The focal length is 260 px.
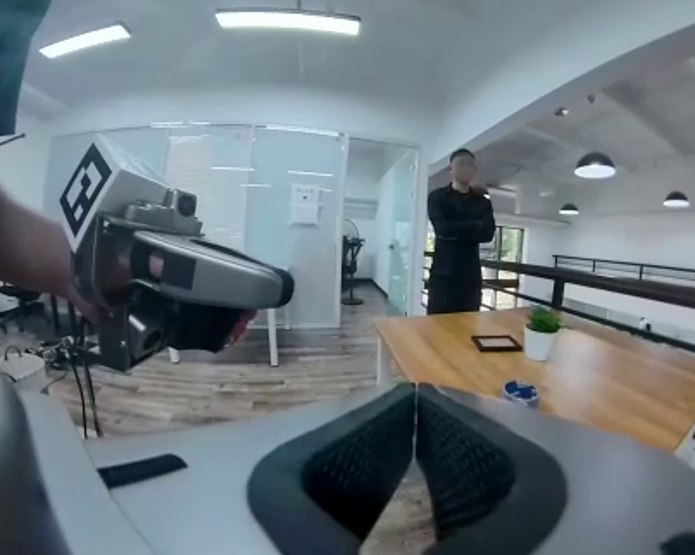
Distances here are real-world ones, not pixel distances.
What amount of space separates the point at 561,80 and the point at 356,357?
2.760 meters

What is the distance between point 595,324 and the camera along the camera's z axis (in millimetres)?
847

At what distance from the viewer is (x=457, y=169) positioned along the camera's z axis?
1605 millimetres

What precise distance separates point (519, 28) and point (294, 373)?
11.216 ft

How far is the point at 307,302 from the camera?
323.7 cm

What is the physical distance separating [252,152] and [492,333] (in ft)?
10.060

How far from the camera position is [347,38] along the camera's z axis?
7.833 ft

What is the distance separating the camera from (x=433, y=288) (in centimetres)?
169.8

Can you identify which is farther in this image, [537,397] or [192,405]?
[192,405]

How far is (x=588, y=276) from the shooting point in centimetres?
99.4

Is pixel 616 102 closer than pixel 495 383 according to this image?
No

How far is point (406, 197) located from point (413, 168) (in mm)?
421

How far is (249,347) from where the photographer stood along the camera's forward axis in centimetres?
266.0

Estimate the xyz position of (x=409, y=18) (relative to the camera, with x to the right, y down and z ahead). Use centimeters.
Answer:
(46.9, -268.2, 192.6)

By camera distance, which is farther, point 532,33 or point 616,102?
point 616,102

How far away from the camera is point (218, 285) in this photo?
14.1 centimetres

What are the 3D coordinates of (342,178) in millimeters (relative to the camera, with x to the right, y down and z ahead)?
(-92, -1179, 3034)

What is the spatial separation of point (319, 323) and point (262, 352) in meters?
0.897

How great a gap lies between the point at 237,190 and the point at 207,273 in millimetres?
3186

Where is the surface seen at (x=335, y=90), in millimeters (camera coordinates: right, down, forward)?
(-247, -2220, 2751)

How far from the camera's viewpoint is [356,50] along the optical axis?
253.0 cm

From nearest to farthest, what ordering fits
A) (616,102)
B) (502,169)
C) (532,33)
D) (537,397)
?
(537,397), (532,33), (616,102), (502,169)

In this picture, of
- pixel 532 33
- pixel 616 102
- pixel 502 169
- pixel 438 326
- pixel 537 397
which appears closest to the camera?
pixel 537 397
